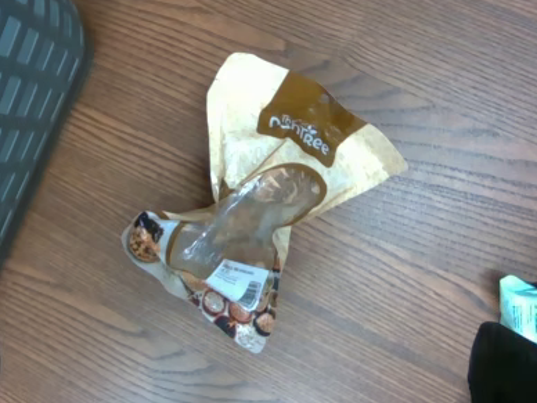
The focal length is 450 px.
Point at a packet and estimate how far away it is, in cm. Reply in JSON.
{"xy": [299, 157], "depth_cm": 32.6}
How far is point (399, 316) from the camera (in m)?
0.38
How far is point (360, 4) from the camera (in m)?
0.37
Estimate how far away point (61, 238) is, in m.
0.42
